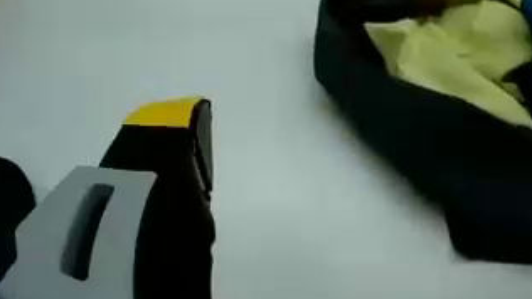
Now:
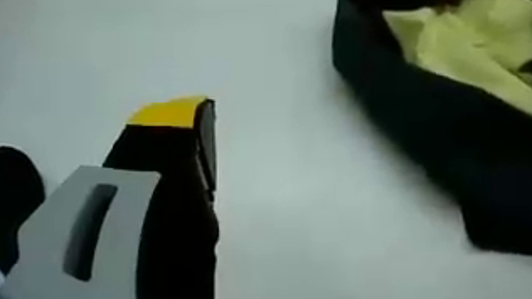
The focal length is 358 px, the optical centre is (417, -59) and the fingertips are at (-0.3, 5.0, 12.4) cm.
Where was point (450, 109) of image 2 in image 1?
[433, 120]
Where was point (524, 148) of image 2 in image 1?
[508, 158]
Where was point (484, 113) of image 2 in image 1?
[466, 123]
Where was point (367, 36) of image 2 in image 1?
[347, 49]
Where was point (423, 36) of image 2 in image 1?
[405, 47]
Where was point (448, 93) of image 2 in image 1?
[430, 104]
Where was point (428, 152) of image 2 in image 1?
[412, 163]
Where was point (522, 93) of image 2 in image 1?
[505, 103]
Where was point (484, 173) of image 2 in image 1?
[467, 183]
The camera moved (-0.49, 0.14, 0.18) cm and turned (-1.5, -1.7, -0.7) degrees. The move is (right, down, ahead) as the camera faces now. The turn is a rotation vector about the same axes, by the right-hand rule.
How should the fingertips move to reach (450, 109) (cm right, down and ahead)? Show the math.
In image 1: (433, 120)
Lens distortion: too large to triangulate
Depth ≈ 16.3 cm
Right of the camera ≈ 1.7 cm
Down from the camera ≈ 8.4 cm
Offset = (right, down, depth) − fingertips = (1.7, 8.4, 16.3) − (-0.3, 5.0, 12.4) = (2.0, 3.4, 3.9) cm
Would closing now pinch that exact spot? no
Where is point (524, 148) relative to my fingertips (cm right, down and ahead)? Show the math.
In image 1: (508, 158)
Lens distortion: too large to triangulate
Depth ≈ 15.8 cm
Right of the camera ≈ 5.6 cm
Down from the camera ≈ 10.8 cm
Offset = (right, down, depth) − fingertips = (5.6, 10.8, 15.8) − (-0.3, 5.0, 12.4) = (5.9, 5.8, 3.4) cm
Would closing now pinch that exact spot? no
